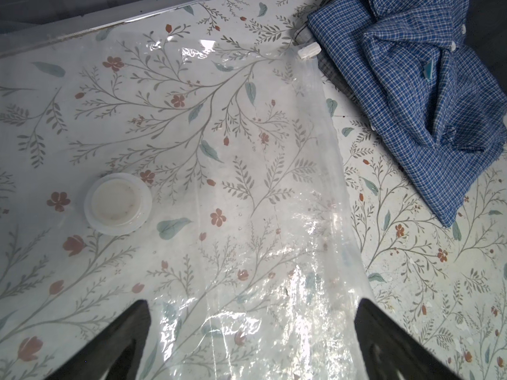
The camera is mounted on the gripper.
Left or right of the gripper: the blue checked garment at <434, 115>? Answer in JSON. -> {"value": "right"}
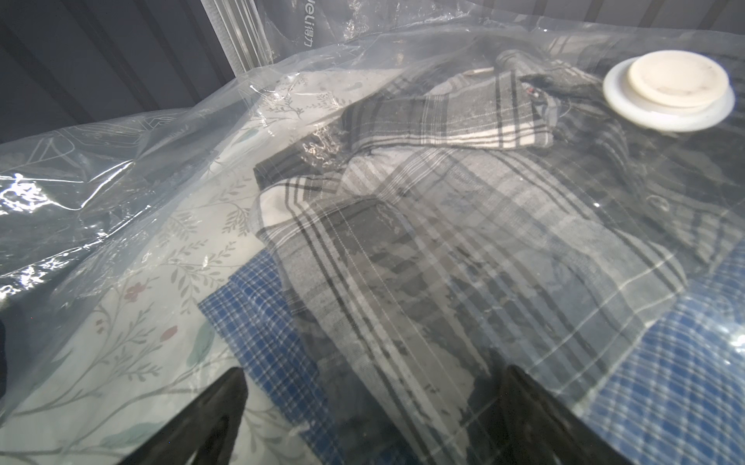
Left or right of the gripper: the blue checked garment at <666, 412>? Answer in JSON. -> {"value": "right"}
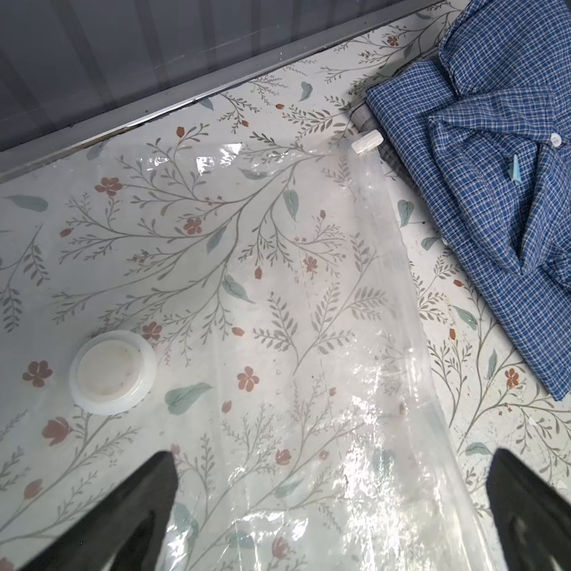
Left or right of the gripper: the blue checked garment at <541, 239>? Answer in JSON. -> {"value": "right"}
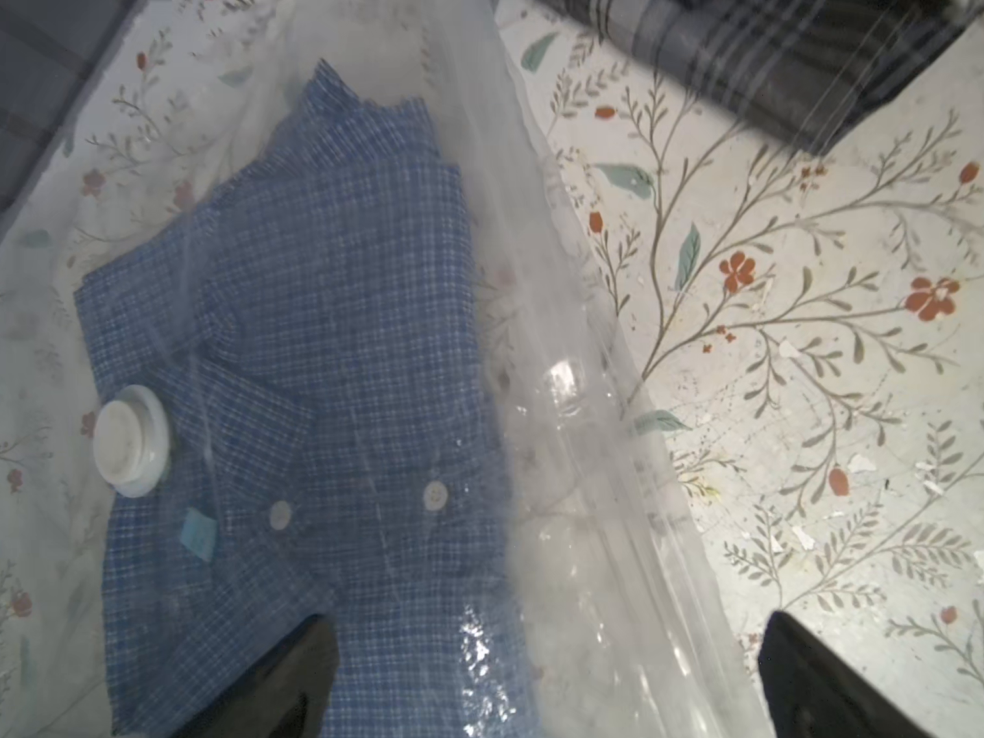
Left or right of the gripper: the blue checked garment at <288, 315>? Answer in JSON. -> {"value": "left"}
